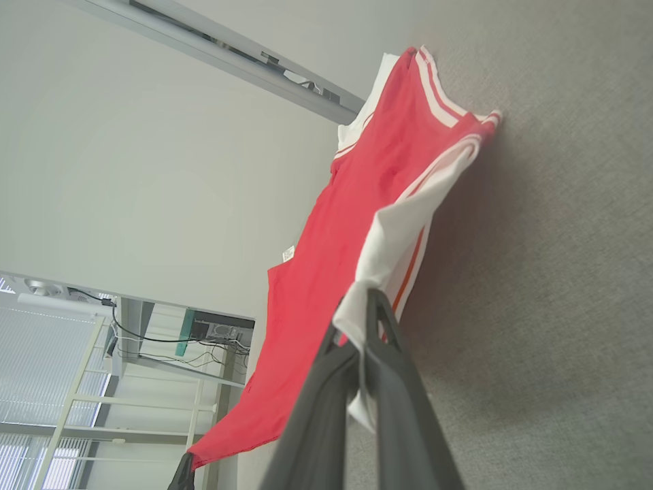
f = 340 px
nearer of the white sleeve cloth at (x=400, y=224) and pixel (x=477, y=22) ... the white sleeve cloth at (x=400, y=224)
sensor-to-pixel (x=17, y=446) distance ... 71 inches
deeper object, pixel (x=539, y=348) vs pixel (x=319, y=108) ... pixel (x=319, y=108)
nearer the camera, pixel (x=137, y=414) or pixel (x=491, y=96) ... pixel (x=491, y=96)
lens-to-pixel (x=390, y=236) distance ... 5 inches
